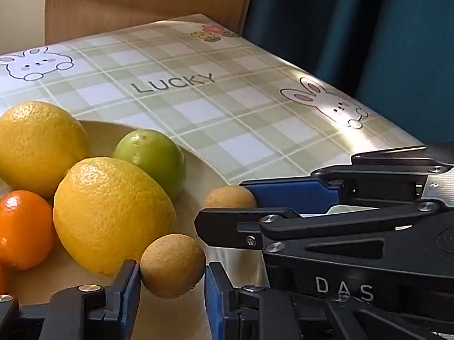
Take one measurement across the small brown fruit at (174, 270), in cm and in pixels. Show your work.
Physical span ~ 2.3 cm
Edges: (158, 238), (186, 293)
Span in the image = sqrt((186 - 158)**2 + (293 - 238)**2) = 62 px
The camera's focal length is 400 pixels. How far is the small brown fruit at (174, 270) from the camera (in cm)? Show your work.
Distance from the camera = focal length * physical span / span in the image = 400 * 2.3 / 62 = 14.8 cm
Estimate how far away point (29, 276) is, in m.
0.194
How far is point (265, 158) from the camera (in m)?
0.310
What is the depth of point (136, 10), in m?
0.575
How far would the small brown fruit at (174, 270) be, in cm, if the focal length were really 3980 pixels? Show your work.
Distance from the camera = focal length * physical span / span in the image = 3980 * 2.3 / 62 = 147.6 cm
